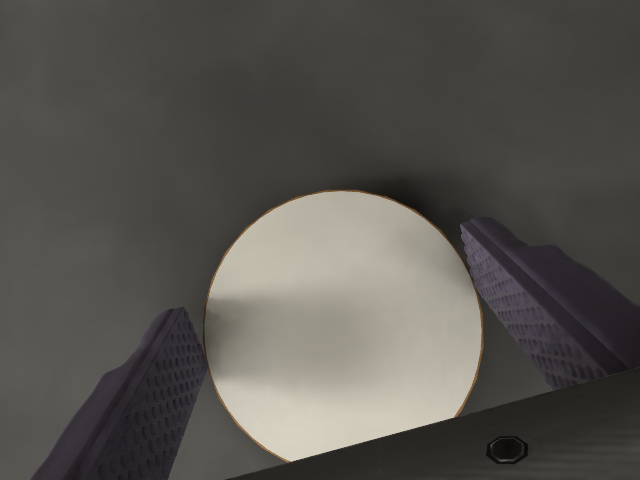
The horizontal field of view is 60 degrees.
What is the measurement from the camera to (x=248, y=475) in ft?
0.242

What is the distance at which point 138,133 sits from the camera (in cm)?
23.4

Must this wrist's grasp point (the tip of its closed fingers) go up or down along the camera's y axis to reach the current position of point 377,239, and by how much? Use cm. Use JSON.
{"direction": "up", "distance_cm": 1.9}

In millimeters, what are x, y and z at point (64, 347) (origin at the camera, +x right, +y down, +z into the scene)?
(-105, 44, 227)

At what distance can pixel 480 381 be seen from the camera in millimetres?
207

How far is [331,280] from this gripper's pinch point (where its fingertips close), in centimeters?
0.6

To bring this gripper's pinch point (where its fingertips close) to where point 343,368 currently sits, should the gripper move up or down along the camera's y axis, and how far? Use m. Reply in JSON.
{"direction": "down", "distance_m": 0.023}

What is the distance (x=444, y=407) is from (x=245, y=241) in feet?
0.283

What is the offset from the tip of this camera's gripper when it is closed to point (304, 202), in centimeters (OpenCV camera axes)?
(-0.9, -3.2, 0.6)

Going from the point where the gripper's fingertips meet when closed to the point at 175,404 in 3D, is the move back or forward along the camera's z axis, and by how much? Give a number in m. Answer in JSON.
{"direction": "back", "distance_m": 0.031}

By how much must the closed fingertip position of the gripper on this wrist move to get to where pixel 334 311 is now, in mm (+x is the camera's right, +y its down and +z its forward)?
(2, 5, 0)

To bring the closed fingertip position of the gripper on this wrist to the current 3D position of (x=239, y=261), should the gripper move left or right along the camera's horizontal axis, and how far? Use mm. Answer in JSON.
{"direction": "left", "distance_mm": 31}

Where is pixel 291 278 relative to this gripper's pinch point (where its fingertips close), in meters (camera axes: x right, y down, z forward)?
(-0.013, -0.006, 0.003)

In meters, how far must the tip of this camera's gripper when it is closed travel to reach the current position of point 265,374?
0.034

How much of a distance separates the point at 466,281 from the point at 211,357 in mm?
90

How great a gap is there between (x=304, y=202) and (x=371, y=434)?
8.0cm

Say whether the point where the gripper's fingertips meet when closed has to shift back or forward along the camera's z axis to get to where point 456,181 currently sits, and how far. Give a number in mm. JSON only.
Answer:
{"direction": "forward", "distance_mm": 32}

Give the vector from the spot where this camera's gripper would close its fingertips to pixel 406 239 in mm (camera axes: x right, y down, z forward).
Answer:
(26, -19, 0)

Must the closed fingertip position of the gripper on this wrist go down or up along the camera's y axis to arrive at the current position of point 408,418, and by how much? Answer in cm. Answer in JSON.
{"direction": "down", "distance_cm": 3.9}

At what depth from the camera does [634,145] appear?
0.211m
